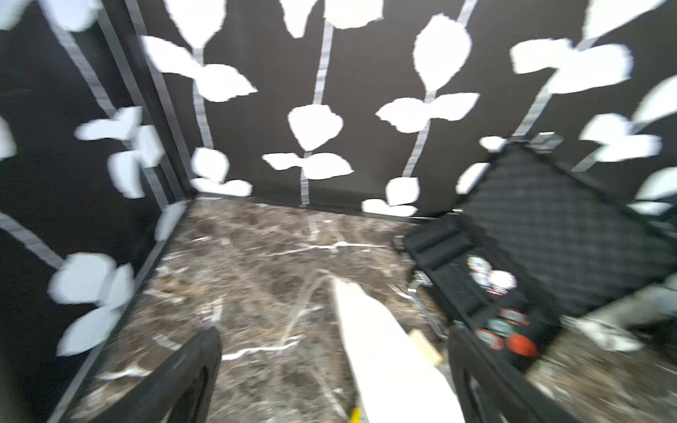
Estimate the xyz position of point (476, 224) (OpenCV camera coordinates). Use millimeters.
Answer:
(358, 44, 589)

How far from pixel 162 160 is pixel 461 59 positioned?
61.3 cm

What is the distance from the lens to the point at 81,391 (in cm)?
33.7

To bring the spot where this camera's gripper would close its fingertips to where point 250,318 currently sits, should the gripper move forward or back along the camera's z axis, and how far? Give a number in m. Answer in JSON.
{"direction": "forward", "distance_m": 0.322}

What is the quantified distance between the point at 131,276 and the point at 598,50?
2.958 ft

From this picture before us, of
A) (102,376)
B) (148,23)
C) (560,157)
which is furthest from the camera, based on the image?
(560,157)

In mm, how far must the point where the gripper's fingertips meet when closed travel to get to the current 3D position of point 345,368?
354

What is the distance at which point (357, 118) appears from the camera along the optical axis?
47.6 centimetres

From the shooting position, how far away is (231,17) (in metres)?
0.368

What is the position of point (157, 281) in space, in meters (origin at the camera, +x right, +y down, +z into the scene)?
(-0.324, 0.132, 0.439)

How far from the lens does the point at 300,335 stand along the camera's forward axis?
41.0 cm

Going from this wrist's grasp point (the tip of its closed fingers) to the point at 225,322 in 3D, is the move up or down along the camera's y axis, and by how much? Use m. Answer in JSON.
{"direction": "down", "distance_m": 0.138}

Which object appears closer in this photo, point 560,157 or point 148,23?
point 148,23

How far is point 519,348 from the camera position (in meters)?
0.431

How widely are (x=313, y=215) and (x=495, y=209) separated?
0.424 meters

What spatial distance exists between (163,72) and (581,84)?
29.36 inches

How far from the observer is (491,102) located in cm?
44.7

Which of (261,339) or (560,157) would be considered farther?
(560,157)

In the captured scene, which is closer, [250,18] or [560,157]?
[250,18]

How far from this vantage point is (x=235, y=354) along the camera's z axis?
1.243 ft

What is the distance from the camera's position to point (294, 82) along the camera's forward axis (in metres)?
0.432

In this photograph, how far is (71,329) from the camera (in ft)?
1.146

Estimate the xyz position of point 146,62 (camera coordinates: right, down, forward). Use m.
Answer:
(-0.322, -0.232, 0.409)

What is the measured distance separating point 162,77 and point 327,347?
21.12 inches

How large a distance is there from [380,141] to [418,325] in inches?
13.91

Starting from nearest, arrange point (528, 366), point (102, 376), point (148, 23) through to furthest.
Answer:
point (102, 376) → point (148, 23) → point (528, 366)

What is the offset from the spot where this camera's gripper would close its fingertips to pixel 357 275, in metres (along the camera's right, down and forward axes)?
(0.051, 0.089, 0.404)
